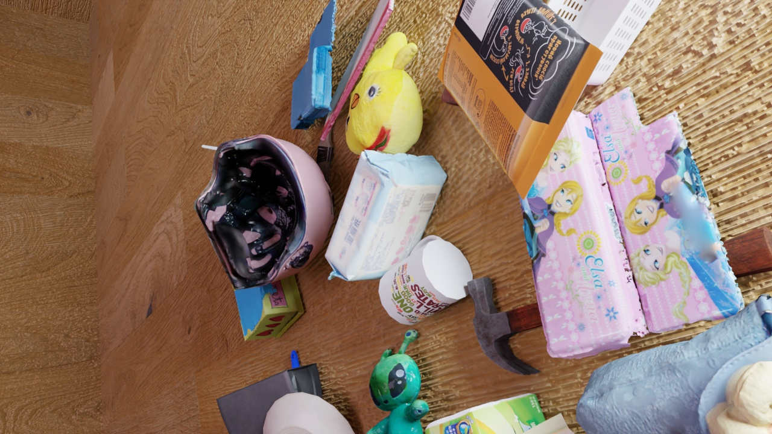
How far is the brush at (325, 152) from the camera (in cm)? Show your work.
Edges: (332, 129), (325, 180)
Actual span across the line of sight ≈ 8.6 cm
Span in the image = √((332 - 325)² + (180 - 129)²) = 51 px
Focal length ≈ 550 px
Depth = focal length × actual span / span in the image = 550 × 8.6 / 51 = 92.7 cm
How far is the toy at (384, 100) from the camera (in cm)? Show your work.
Edges: (392, 33), (392, 154)
Actual span across the line of sight ≈ 16.2 cm
Span in the image = 154 - 33 = 121 px
Depth = focal length × actual span / span in the image = 550 × 16.2 / 121 = 73.6 cm
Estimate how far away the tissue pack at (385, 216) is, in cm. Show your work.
Edges: (408, 154), (360, 280)
Actual span across the line of sight ≈ 17.2 cm
Span in the image = √((408 - 360)² + (280 - 154)²) = 135 px
Depth = focal length × actual span / span in the image = 550 × 17.2 / 135 = 70.1 cm
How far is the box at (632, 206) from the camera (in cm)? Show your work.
Edges: (601, 103), (668, 331)
Actual span across the line of sight ≈ 21.0 cm
Span in the image = √((668 - 601)² + (331 - 103)²) = 238 px
Depth = focal length × actual span / span in the image = 550 × 21.0 / 238 = 48.5 cm
